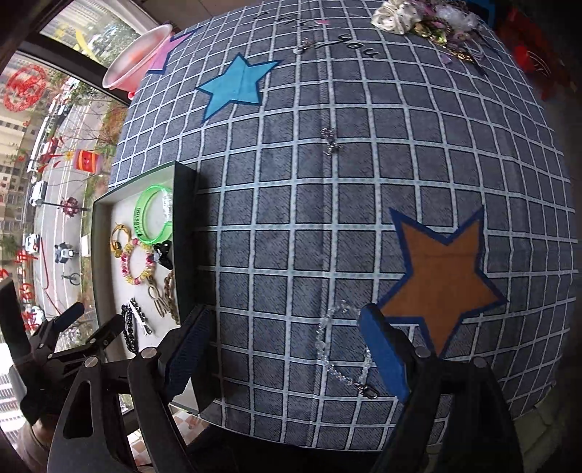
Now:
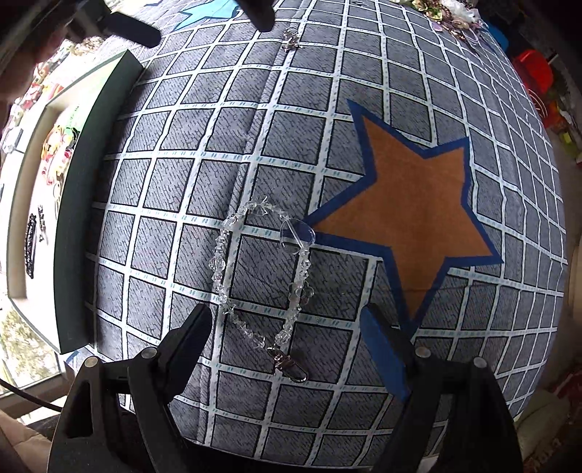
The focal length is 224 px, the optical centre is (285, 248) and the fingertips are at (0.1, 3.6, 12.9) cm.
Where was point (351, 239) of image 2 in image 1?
[399, 316]
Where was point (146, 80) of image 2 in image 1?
[205, 188]
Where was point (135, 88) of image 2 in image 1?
[197, 195]
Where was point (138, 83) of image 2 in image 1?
[198, 191]
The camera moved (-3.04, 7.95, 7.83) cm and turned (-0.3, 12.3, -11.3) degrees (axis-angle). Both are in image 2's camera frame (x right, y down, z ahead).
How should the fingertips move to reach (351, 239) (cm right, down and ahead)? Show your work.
In image 1: (399, 316)
Lens distortion: too large to triangulate
Depth ≈ 12.5 cm
Right of the camera = (x - centre x) * depth / focal length = (351 - 285) * 12.5 / 224 = 3.7 cm
Down from the camera = (y - centre y) * depth / focal length = (239 - 248) * 12.5 / 224 = -0.5 cm
From the fingertips = (right, down, depth) - fingertips = (3.7, -0.5, 12.5) - (0.1, 3.6, 12.9) = (3.6, -4.1, -0.4) cm
Would the fingertips close on that exact spot? no
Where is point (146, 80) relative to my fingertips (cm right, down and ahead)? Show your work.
In image 1: (205, 188)
Lens distortion: too large to triangulate
Depth ≈ 13.4 cm
Right of the camera ≈ -13.1 cm
Down from the camera ≈ -15.8 cm
From the fingertips = (right, down, depth) - fingertips = (-13.1, -15.8, 13.4) - (0.1, 3.6, 12.9) = (-13.2, -19.4, 0.5) cm
Would the fingertips close on that exact spot? no
